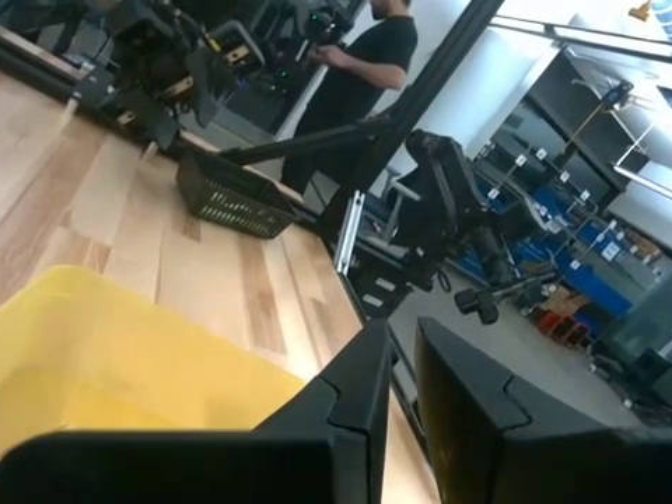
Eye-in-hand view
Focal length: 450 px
How far does point (x=508, y=170) sit from point (x=66, y=95), in centimetres?
482.6 cm
please estimate depth for point (x=426, y=399)
Measure in centimetres.
9.0 cm
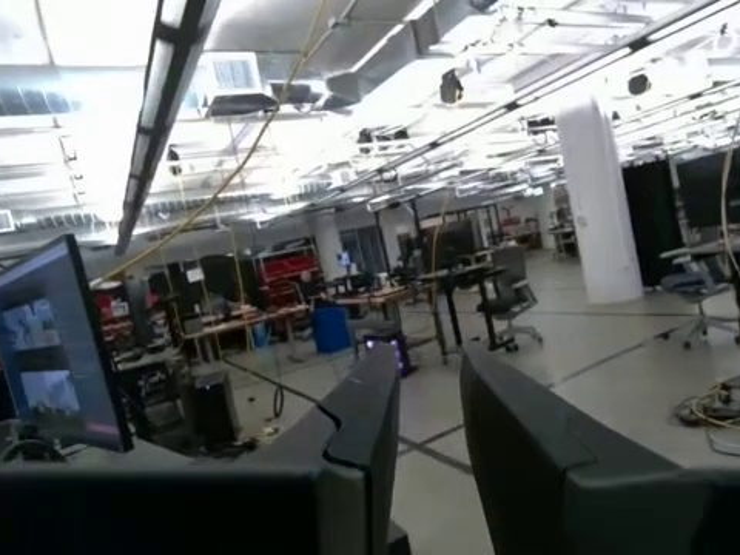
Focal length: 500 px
How far does point (x=57, y=158) sit from point (x=494, y=350), in centimetres?
462.2 cm
please estimate depth for point (x=470, y=230)
Measure in centimetres.
528.3 cm
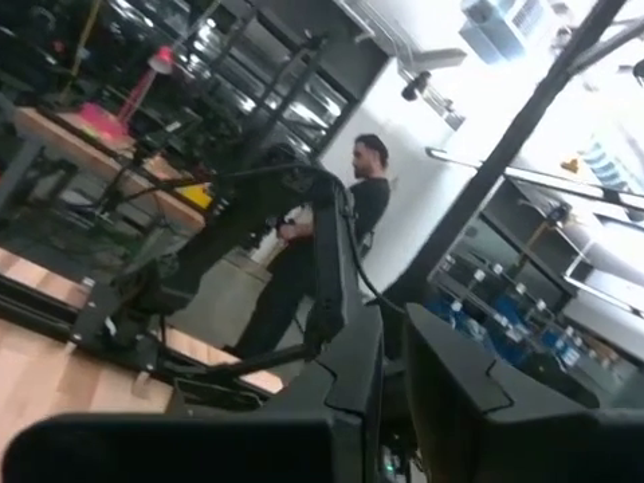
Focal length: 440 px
How far does point (x=620, y=62) sit from point (x=474, y=28), in centimetres?
95.6 cm
please estimate depth for point (x=585, y=87)
Measure in centimetres.
310.7 cm
